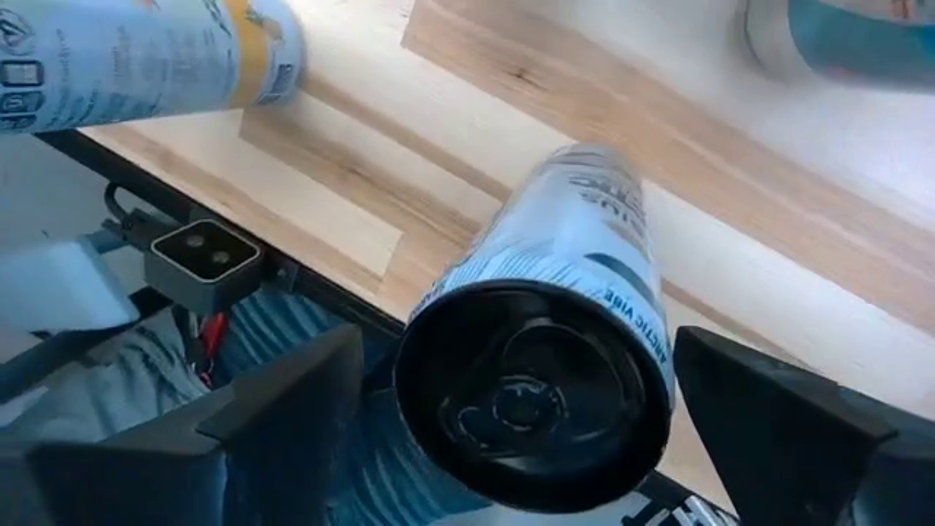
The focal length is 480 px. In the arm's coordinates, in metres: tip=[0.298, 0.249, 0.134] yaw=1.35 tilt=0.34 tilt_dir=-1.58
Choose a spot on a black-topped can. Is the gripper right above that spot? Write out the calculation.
Black-topped can: pixel (533, 371)
Spot straight below the gripper: (519, 348)
Offset right in the image ≈ 0.007 m
Offset up in the image ≈ 0.006 m (measured parallel to the ground, though from here the point appears below the landing spot)
Image right, in the arm's axes = (cos(yaw), sin(yaw)) = (cos(1.35), sin(1.35)) = (0.219, 0.976)
Image up, in the arm's axes = (-sin(yaw), cos(yaw)) = (-0.976, 0.219)
Move = offset right · image right + offset up · image up = 0.007 · (0.219, 0.976) + 0.006 · (-0.976, 0.219) = (-0.004, 0.008) m
Goal = tip + move = (0.298, 0.249) + (-0.004, 0.008) = (0.294, 0.257) m
Distance to move = √((-0.004)² + 0.008²) = 0.009 m
Lined up (within 0.02 m)? 0.009 < 0.02, so yes
